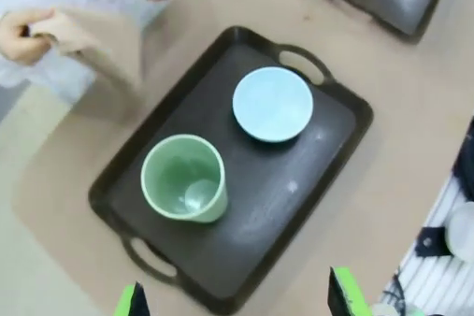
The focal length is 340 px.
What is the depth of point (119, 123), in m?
0.550
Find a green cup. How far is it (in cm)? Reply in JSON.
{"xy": [182, 176], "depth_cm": 46.0}
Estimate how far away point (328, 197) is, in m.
0.483
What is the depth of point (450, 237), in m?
0.514
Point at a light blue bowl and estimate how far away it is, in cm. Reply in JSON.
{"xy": [272, 104], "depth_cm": 47.1}
